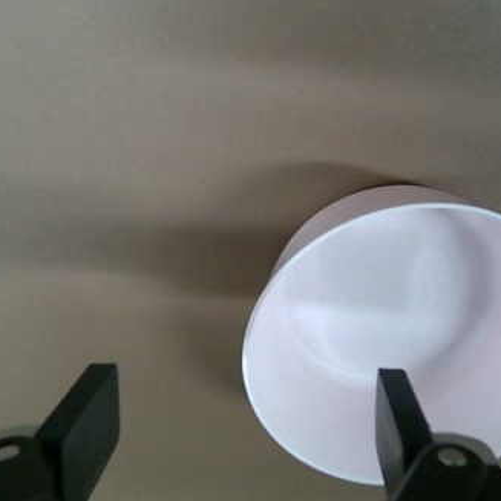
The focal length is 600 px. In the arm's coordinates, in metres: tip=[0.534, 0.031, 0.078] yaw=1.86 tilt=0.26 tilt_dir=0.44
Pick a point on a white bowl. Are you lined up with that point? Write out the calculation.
White bowl: pixel (423, 282)
Where the gripper would land: (249, 266)
Offset right in the picture ≈ 0.073 m
Offset up in the picture ≈ -0.009 m
Picture right, in the arm's axes = (cos(yaw), sin(yaw)) = (cos(1.86), sin(1.86)) = (-0.285, 0.958)
Picture up, in the arm's axes = (-sin(yaw), cos(yaw)) = (-0.958, -0.285)
Move = offset right · picture right + offset up · picture up = 0.073 · (-0.285, 0.958) + (-0.009) · (-0.958, -0.285) = (-0.012, 0.072) m
New position = tip + move = (0.534, 0.031) + (-0.012, 0.072) = (0.522, 0.103) m
Distance to move = √((-0.012)² + 0.072²) = 0.073 m
Lined up (within 0.02 m)? 0.073 ≥ 0.02, so no
